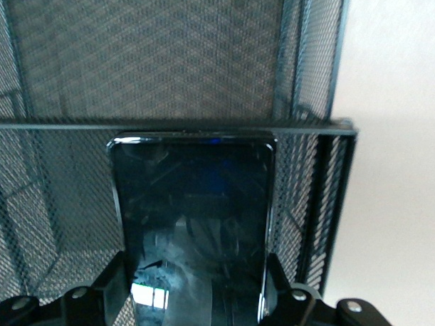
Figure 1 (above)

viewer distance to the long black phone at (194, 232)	0.14 meters
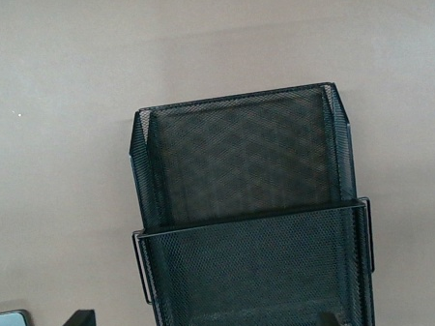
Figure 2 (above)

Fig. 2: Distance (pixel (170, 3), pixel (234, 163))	0.23 meters
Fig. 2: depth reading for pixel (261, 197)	0.54 meters
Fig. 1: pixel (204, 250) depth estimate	0.14 meters
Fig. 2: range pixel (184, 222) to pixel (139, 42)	0.26 meters
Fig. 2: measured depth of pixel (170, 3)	0.52 meters
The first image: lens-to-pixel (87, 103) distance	0.26 meters
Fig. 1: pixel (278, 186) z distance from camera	0.23 meters
